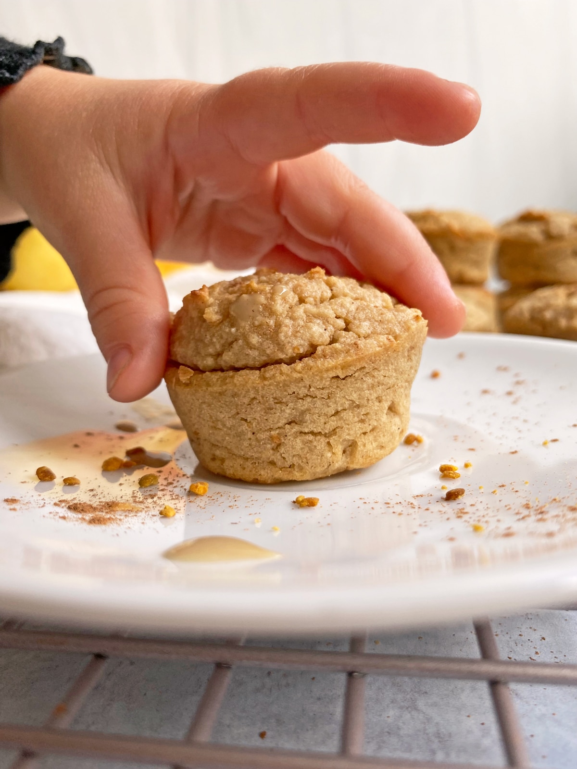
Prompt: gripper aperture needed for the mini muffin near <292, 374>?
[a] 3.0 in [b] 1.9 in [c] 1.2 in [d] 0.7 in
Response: b

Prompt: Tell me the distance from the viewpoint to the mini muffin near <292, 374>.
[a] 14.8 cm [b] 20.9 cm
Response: b

